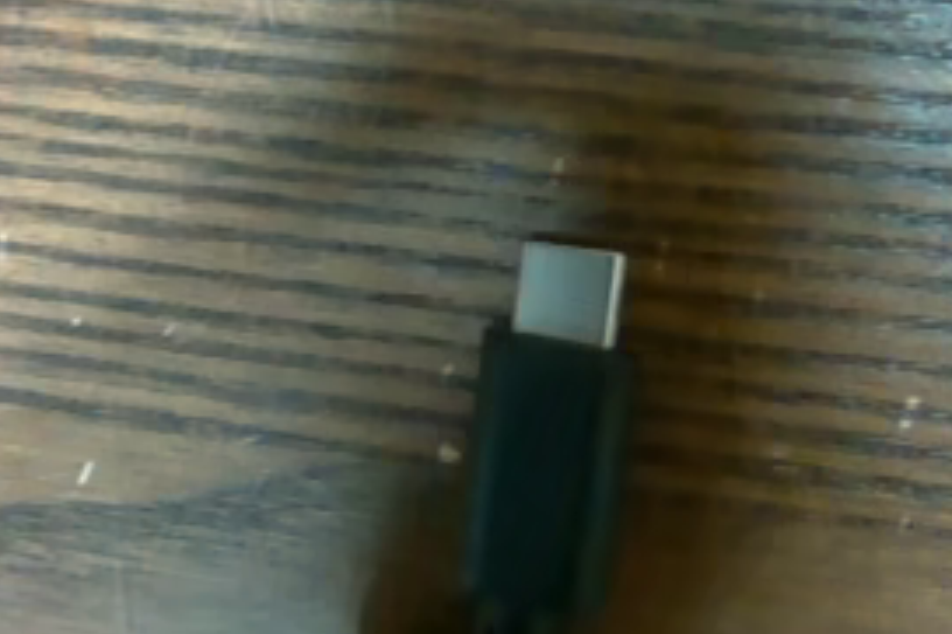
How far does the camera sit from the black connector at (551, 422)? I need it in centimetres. Its depth is about 8.5 cm.
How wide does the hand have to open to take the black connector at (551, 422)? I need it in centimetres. I'd say 1.2 cm.
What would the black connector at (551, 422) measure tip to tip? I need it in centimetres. I'd guess 2.9 cm.
